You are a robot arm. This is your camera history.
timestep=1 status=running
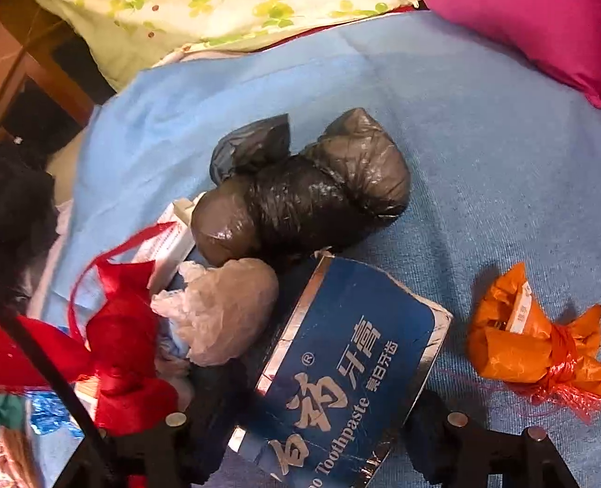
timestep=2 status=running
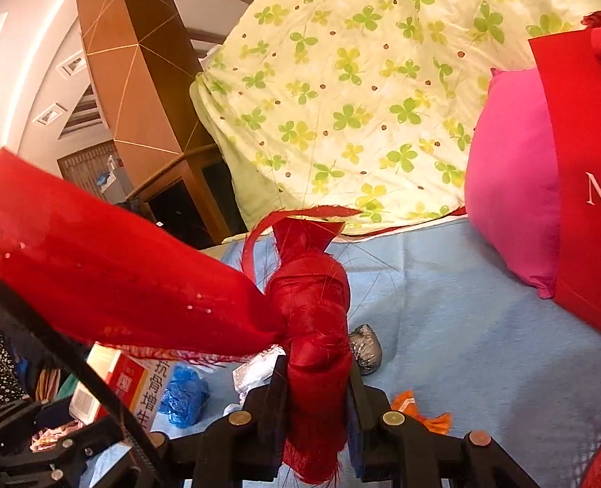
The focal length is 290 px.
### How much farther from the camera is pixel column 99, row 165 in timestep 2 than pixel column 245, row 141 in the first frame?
347.2 centimeters

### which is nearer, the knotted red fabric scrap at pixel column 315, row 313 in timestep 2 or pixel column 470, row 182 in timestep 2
The knotted red fabric scrap at pixel column 315, row 313 in timestep 2

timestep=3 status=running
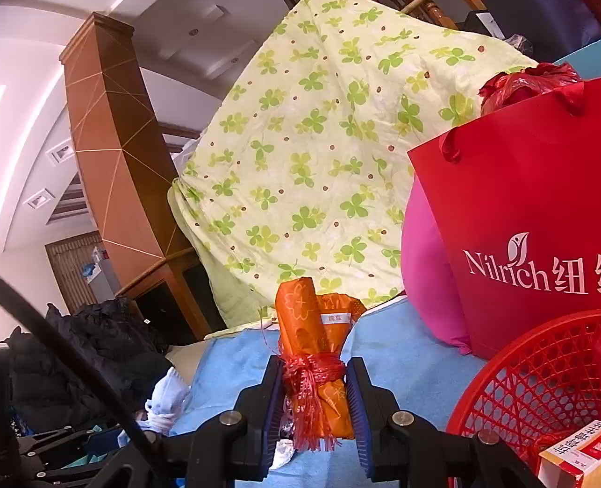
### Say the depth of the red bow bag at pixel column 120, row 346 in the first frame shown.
10.8 centimeters

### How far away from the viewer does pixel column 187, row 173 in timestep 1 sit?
26.6 centimeters

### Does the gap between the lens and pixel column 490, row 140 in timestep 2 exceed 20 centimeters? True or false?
True

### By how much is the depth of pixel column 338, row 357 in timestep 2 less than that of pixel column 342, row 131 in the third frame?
93.6 centimeters

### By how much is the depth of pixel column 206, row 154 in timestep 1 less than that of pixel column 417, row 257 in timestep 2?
26.2 centimeters

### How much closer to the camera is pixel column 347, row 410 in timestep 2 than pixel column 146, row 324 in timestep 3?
100.9 centimeters

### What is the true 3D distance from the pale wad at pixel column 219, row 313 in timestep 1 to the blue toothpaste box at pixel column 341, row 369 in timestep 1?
5.1 centimeters

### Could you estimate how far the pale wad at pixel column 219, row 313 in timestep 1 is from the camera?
10.5 centimeters

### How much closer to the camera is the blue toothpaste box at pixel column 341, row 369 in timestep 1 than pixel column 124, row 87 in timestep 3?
113.6 centimeters

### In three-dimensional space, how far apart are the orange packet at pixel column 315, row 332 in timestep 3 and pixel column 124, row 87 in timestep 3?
177.3 centimeters

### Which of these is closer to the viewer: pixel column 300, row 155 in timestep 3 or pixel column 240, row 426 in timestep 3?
Pixel column 240, row 426 in timestep 3

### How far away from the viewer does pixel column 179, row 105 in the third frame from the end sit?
37.9 centimeters

